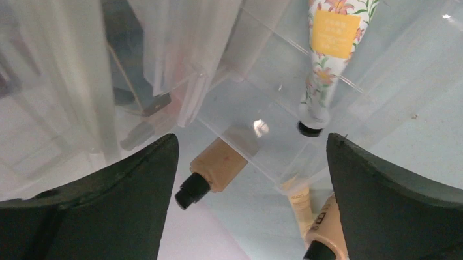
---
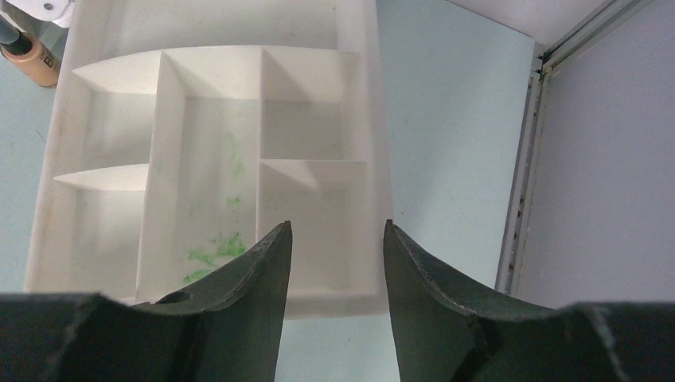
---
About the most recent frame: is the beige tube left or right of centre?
left

